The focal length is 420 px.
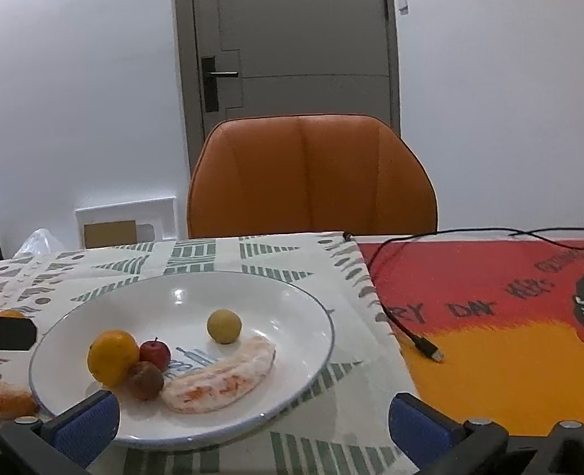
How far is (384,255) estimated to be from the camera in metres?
0.51

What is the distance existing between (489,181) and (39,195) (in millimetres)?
1771

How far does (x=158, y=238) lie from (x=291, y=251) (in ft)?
4.48

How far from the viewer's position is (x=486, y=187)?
3.594 feet

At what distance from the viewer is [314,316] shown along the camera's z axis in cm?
29.3

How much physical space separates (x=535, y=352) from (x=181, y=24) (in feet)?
5.52

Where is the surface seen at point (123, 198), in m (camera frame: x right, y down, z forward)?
(-0.715, -0.180, 1.711)

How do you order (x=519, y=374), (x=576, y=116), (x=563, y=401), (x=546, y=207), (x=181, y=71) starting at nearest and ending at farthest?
(x=563, y=401) → (x=519, y=374) → (x=576, y=116) → (x=546, y=207) → (x=181, y=71)

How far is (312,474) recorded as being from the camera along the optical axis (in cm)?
19.6

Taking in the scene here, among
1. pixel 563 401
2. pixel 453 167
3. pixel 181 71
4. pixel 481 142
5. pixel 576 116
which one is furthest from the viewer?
pixel 181 71

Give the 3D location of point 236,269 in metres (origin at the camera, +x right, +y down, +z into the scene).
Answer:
(-0.060, 0.034, 0.454)

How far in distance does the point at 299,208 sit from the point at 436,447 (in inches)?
29.18

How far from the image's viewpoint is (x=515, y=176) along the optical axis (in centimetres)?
94.4

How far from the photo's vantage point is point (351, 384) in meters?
0.26

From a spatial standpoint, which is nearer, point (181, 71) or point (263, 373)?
point (263, 373)

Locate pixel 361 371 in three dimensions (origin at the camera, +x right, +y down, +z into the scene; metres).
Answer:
(0.048, 0.089, 0.271)

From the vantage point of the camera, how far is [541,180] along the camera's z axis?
83.8 cm

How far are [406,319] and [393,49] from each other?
1.57 m

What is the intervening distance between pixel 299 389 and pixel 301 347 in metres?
0.07

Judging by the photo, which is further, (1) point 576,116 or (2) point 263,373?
(1) point 576,116

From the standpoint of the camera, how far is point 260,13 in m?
1.54

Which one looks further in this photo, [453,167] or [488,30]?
[453,167]

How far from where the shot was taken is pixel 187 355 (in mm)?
299
